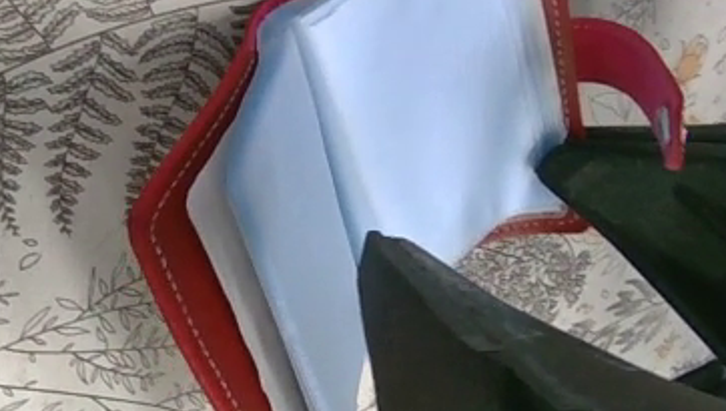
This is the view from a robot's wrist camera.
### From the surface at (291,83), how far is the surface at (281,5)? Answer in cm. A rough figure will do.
Just about 2 centimeters.

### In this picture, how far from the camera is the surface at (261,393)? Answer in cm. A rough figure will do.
19 centimeters.

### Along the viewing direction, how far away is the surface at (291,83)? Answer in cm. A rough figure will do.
Close to 19 centimeters.

